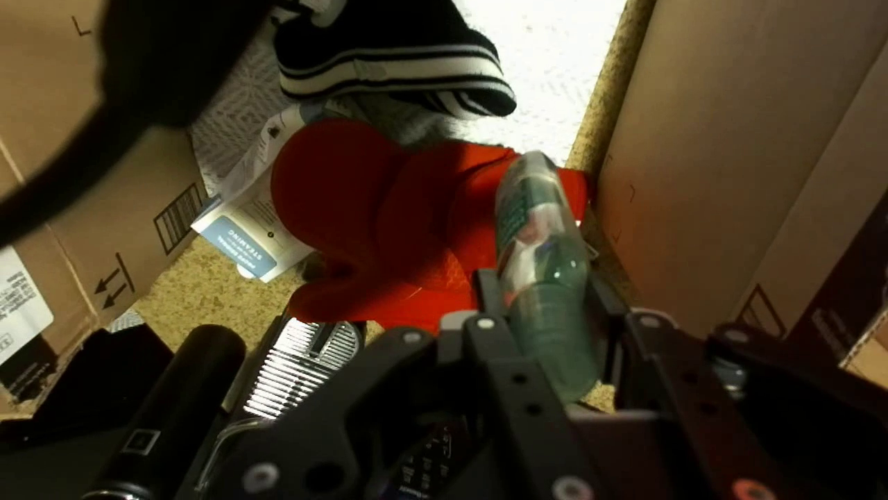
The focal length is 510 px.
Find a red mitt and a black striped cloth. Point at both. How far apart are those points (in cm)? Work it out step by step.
Red mitt: pixel (415, 230), depth ≈ 43.7 cm
Black striped cloth: pixel (389, 69), depth ≈ 41.4 cm
Difference in the image plane ≈ 13.1 cm
Depth difference = 43.7 - 41.4 = 2.3 cm
Total distance = sqrt(difference in the image plane^2 + depth difference^2) = sqrt(13.1^2 + 2.3^2) = 13.3 cm
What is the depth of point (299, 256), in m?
0.51
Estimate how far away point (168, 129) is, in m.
0.47
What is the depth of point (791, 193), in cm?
24.5
